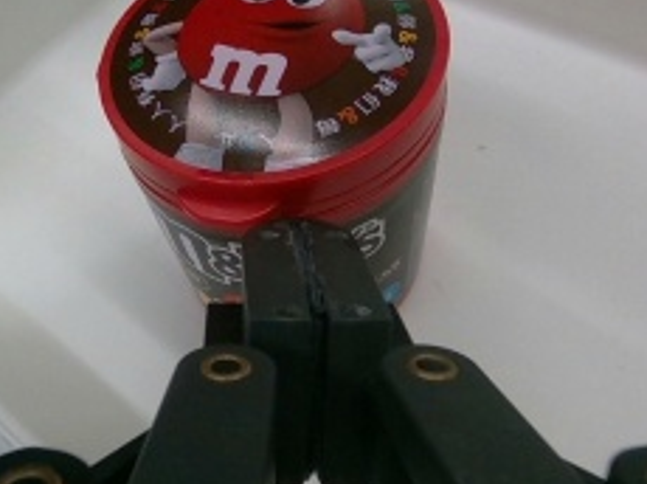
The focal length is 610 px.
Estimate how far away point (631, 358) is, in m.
0.148
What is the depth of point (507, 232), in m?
0.170
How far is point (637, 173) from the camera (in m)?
0.174
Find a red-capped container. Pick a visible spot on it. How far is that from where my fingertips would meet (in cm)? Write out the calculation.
Where the fingertips would meet: at (305, 288), depth ≈ 11.2 cm
Red-capped container: at (277, 54), depth ≈ 9.7 cm
Forward = object depth − fingertip depth = 9.7 − 11.2 = -1.5 cm
Right of the fingertips ≈ -0.6 cm
Down from the fingertips ≈ -3.8 cm
Distance = √(forward² + right² + down²) = √((-1.5)² + (-0.6)² + (-3.8)²) = 4.1 cm
